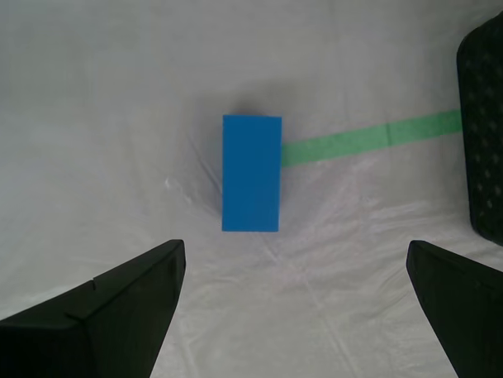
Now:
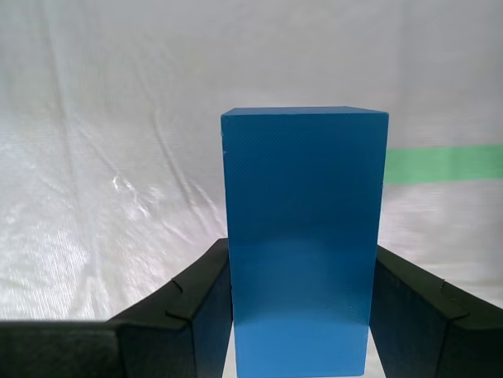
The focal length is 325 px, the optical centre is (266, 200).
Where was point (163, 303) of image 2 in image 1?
on the gripper
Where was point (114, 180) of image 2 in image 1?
[166, 181]
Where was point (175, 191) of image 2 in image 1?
[207, 182]
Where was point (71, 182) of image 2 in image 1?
[138, 187]
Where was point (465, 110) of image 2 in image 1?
[383, 100]
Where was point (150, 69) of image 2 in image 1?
[182, 106]
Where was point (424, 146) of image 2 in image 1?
[363, 127]
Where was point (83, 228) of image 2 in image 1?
[148, 218]
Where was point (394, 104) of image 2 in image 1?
[338, 104]
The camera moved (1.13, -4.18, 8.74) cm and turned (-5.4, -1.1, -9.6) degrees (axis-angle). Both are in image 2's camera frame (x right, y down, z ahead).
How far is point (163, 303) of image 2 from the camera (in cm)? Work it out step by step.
Match in image 1: it moves with the camera, so can't triangulate
Depth by eye ≈ 6.3 cm
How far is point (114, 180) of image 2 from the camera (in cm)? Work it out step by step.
Match in image 1: (166, 181)
Lens distortion: small
Corrected for the turn = (166, 181) rotated by (5.4, 1.1, 9.6) degrees = (179, 134)
Shift in x = 179 − 114 = 65 px
Pixels from centre = 179 − 266 = -87 px
Depth = (focal length × move right − pixels from centre × move ahead) / shift = (325 × 1.13 − (-87) × 8.74) / 65 = (367.25 − (-760.38)) / 65 = 1127.63 / 65 = 17.3 cm
